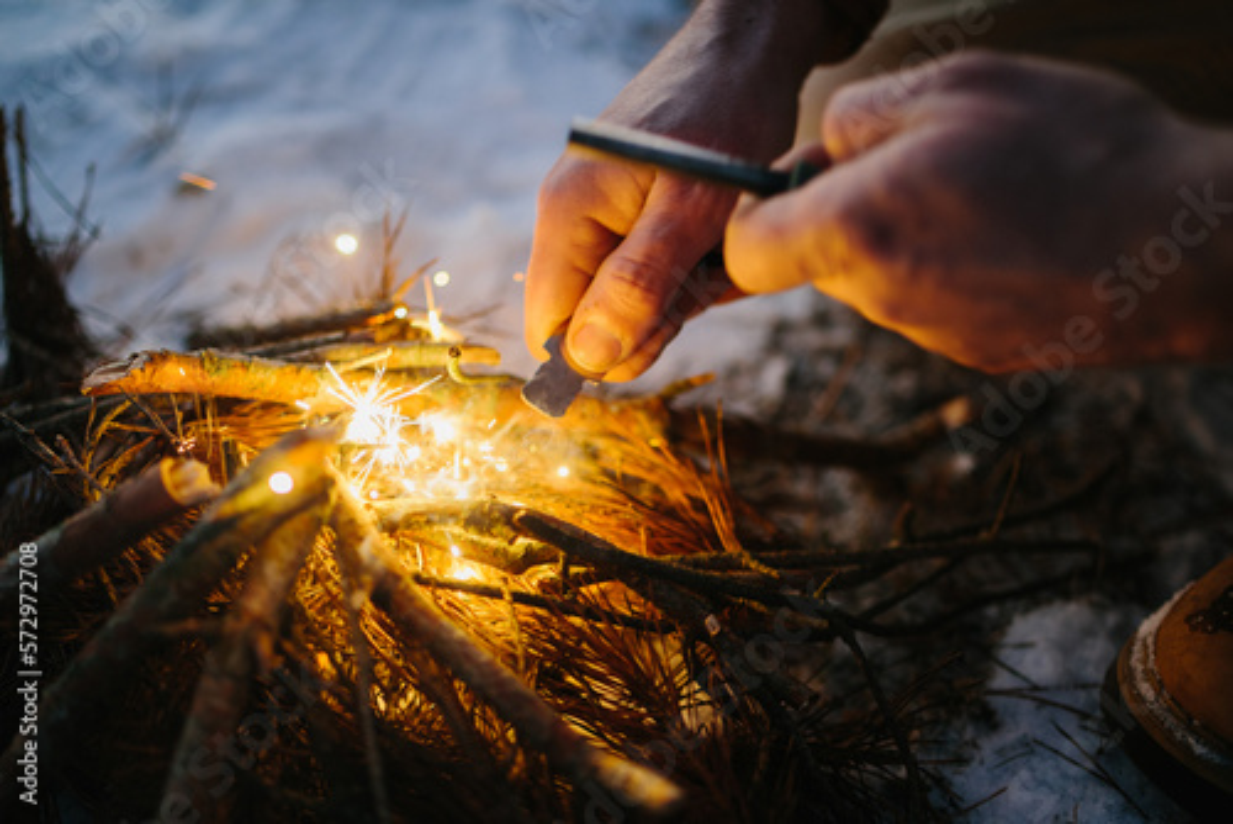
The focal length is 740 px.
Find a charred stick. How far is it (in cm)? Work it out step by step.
Location: (654, 566)
Edges: (489, 504), (849, 620)
Size in pixels = √((849 − 489)² + (620 − 504)²) = 378 px
True size ≈ 12.5 cm
Distance = focal length × true size / size in pixels = 740 × 12.5 / 378 = 24.5 cm
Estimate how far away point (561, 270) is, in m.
0.310
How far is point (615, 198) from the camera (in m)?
0.303
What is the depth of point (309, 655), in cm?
22.7
